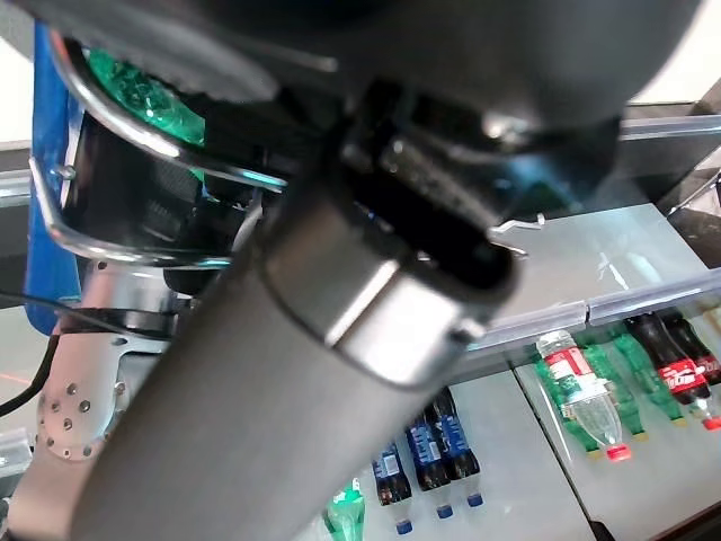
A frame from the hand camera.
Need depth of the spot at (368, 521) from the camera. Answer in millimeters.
641 millimeters.
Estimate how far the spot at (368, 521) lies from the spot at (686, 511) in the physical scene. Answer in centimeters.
About 67.4 centimeters, straight-line.
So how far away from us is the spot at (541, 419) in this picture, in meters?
Its depth is about 0.780 meters.
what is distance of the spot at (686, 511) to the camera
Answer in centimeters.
Its depth is about 69.3 centimeters.
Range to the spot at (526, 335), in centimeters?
Depth: 57.8 centimeters.
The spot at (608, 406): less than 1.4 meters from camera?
Yes.
